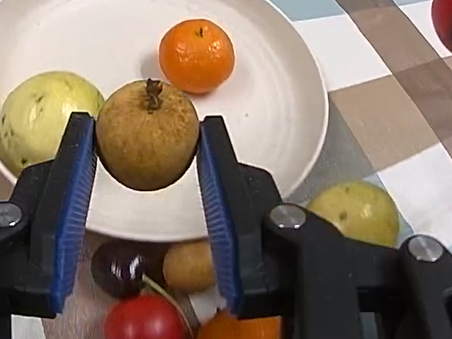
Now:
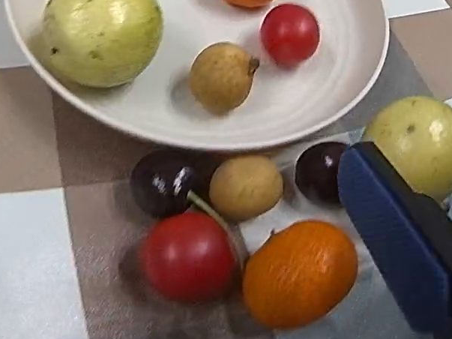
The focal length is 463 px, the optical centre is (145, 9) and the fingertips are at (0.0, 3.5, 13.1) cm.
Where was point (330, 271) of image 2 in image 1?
out of view
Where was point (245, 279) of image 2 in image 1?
out of view
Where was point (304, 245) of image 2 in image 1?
[244, 327]
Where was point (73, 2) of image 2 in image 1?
[26, 114]
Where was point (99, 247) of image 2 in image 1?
[66, 321]
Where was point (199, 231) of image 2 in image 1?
[153, 310]
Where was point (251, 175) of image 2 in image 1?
[199, 256]
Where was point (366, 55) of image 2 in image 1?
[307, 132]
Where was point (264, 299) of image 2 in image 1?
out of view
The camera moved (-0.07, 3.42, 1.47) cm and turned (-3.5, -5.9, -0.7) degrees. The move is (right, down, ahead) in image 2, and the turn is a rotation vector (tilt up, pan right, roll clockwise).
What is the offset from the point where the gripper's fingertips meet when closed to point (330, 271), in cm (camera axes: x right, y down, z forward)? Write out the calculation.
Same point in image 1: out of view, so can't triangulate
Depth by eye ≈ 12.6 cm
Right of the camera ≈ 6.1 cm
Down from the camera ≈ 8.7 cm
Offset = (right, down, depth) − fingertips = (6.1, 8.7, 12.6) − (0.0, 3.5, 13.1) = (6.1, 5.2, -0.5) cm
If I closed now, would that point be between the fingertips? no
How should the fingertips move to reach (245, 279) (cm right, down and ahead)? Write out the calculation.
Same point in image 1: out of view, so can't triangulate
Depth by eye ≈ 14.1 cm
Right of the camera ≈ 3.5 cm
Down from the camera ≈ 9.6 cm
Offset = (right, down, depth) − fingertips = (3.5, 9.6, 14.1) − (0.0, 3.5, 13.1) = (3.5, 6.1, 1.0) cm
If I closed now, would that point be between the fingertips? no
